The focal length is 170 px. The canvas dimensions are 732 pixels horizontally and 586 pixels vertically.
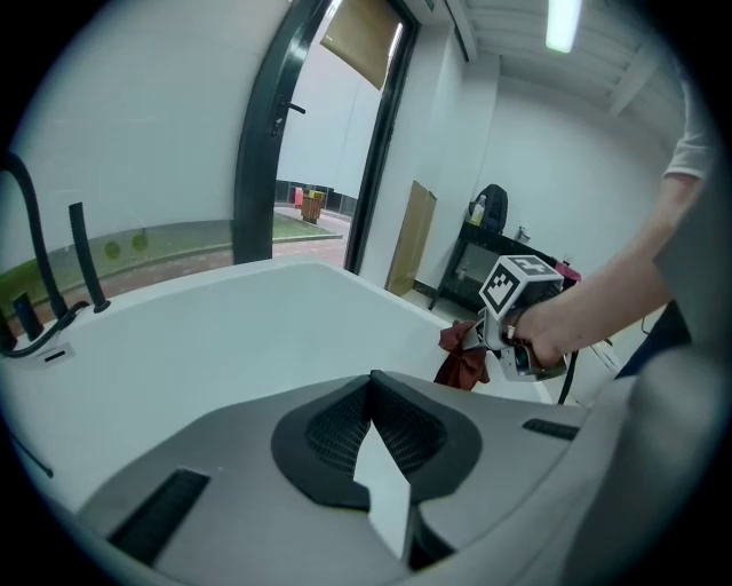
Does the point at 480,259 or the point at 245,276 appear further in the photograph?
the point at 480,259

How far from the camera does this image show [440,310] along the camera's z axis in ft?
5.204

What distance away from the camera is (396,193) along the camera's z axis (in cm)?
114.9

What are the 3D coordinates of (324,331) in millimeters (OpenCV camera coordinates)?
(-127, 118, 498)

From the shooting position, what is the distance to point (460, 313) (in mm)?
1632

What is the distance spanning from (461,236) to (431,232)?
0.435 meters

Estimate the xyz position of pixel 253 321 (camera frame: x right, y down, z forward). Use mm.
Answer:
(-288, 75, 391)

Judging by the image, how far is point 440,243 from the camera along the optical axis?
1.627m

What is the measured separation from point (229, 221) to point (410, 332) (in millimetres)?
876

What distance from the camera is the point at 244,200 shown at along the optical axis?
624 millimetres

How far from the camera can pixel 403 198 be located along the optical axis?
113.1 centimetres

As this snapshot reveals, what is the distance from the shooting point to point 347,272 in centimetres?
48.1

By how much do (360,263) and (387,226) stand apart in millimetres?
395

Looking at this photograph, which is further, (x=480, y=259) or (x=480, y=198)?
(x=480, y=259)

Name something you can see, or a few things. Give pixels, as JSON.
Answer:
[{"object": "ceiling strip light", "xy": [559, 23]}]

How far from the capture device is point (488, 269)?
147.4 centimetres

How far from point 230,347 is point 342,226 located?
3723 millimetres

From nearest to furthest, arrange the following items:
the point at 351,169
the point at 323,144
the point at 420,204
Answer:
the point at 323,144 < the point at 351,169 < the point at 420,204
